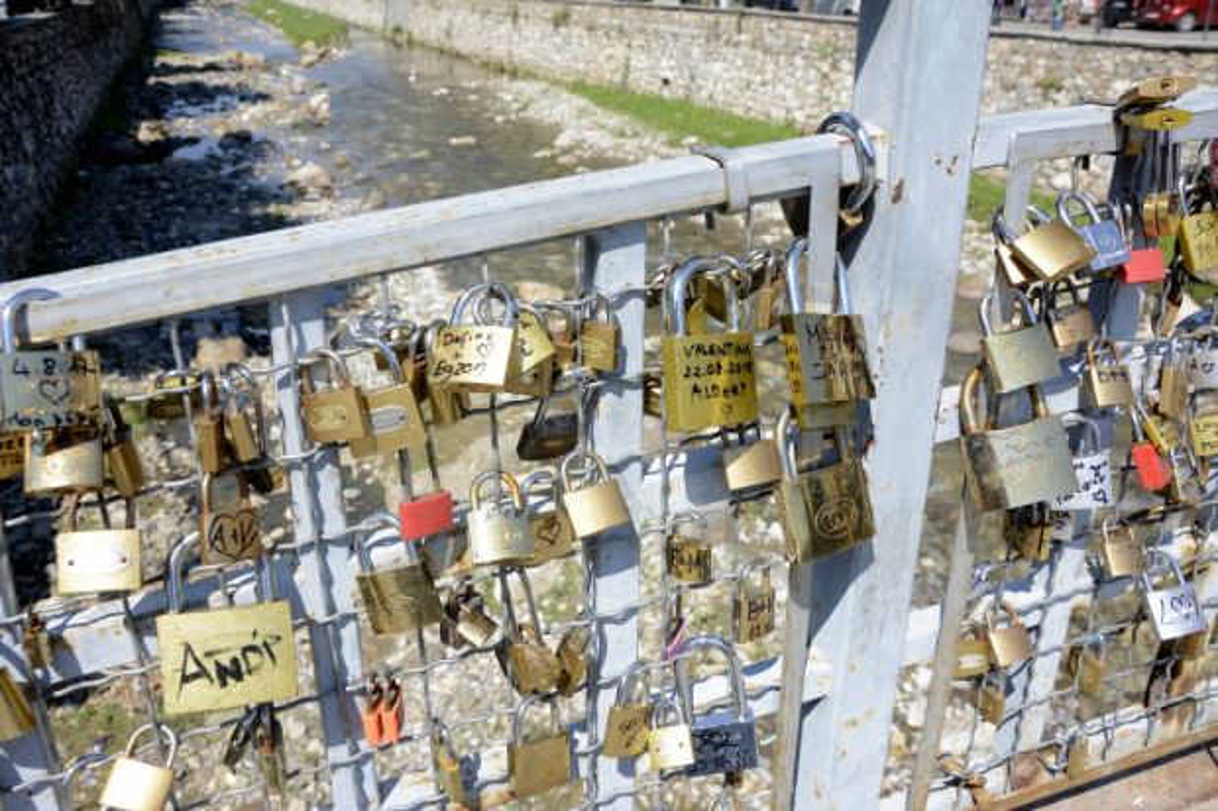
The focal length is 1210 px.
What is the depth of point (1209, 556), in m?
0.99
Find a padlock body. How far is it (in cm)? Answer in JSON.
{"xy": [226, 658], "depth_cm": 62.6}
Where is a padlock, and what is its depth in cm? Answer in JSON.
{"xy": [708, 362], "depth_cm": 67.4}
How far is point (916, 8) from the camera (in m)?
0.66
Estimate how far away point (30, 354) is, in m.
0.55
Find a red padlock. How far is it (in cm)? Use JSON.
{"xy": [427, 507], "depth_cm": 65.9}
